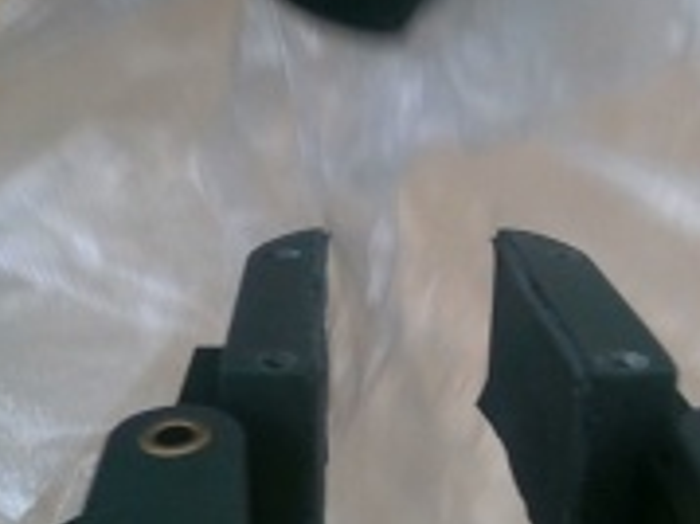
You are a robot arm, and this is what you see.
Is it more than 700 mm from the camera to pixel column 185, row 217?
no

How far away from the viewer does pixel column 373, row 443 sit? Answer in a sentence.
The distance between the lens and pixel column 373, row 443 is 272 mm.

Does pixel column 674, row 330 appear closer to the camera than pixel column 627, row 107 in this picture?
yes

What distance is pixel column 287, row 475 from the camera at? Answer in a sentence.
Looking through the camera, pixel column 287, row 475 is about 79 mm away.

